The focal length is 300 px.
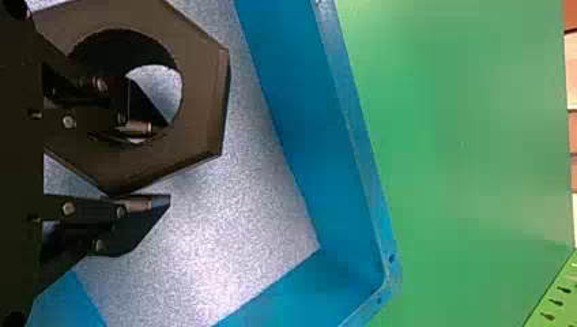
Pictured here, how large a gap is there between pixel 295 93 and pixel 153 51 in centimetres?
11.3

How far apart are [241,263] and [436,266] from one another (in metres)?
0.342

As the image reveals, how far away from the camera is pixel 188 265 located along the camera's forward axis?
0.242 meters

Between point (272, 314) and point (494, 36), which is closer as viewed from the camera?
point (272, 314)

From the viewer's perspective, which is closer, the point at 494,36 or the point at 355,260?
the point at 355,260

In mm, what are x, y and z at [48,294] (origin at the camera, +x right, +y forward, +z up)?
(-140, 168, -75)

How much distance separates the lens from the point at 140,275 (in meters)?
0.224

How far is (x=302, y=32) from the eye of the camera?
7.82 inches

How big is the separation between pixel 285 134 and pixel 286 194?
59 mm

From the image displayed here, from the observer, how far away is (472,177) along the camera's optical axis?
490mm

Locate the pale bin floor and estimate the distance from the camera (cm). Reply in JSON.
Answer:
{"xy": [237, 224], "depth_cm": 26.2}

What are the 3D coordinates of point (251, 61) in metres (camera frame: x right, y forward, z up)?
(-0.034, 0.261, 0.093)

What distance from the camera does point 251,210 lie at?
0.268m

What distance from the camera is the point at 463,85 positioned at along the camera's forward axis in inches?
17.83

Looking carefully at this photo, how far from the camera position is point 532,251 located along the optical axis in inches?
25.62

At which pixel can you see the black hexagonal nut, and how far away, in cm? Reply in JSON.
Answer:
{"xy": [203, 102], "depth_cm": 13.8}

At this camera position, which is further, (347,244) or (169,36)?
(347,244)

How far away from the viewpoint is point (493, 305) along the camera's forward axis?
1.888 feet

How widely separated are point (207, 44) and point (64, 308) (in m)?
0.178
